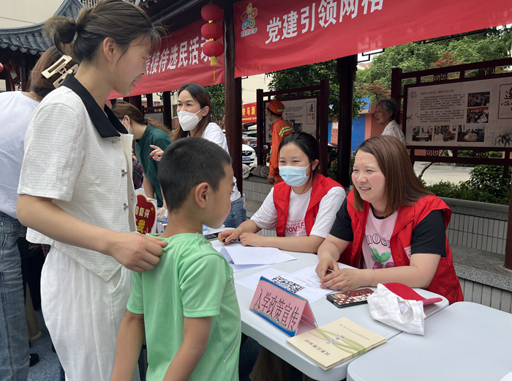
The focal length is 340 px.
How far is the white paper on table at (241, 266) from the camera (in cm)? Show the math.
Edges: (221, 247), (263, 265)
Actual size ≈ 23.0 cm
Size in the image = √((263 - 221)² + (265 - 247)²) = 46 px
Distance from the camera = focal length · actual size / size in the image = 340 · 23.0 / 46 = 170.0 cm
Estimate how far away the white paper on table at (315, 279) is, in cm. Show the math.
Edges: (294, 276), (355, 268)
Actual size ≈ 28.3 cm
Size in the image = √((355 - 294)² + (276 - 268)²) = 62 px
Distance from the camera = focal length · actual size / size in the image = 340 · 28.3 / 62 = 155.2 cm
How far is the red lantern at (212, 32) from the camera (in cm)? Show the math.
Edges: (200, 30), (222, 30)
Actual size ≈ 25.0 cm
Size in the image = 222 - 200 = 22 px
Distance from the camera = focal length · actual size / size in the image = 340 · 25.0 / 22 = 386.4 cm
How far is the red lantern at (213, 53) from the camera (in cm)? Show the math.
Edges: (213, 40), (213, 65)
Actual size ≈ 29.7 cm
Size in the image = 65 - 40 = 25 px
Distance from the camera = focal length · actual size / size in the image = 340 · 29.7 / 25 = 403.9 cm
